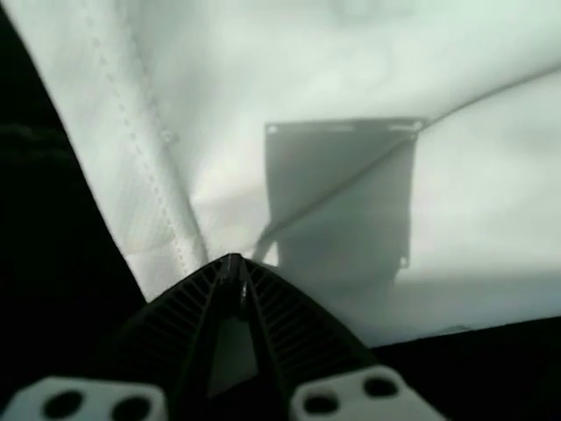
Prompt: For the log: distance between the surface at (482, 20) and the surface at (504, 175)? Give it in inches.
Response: That's roughly 2.3 in.

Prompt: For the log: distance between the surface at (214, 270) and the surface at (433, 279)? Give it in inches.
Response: That's roughly 3.3 in.

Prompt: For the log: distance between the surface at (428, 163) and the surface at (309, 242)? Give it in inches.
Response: That's roughly 2.0 in.

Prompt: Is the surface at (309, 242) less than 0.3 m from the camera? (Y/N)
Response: Y

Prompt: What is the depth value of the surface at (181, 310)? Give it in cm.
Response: Its depth is about 11.7 cm.

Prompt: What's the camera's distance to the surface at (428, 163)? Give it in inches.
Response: That's 5.6 in.

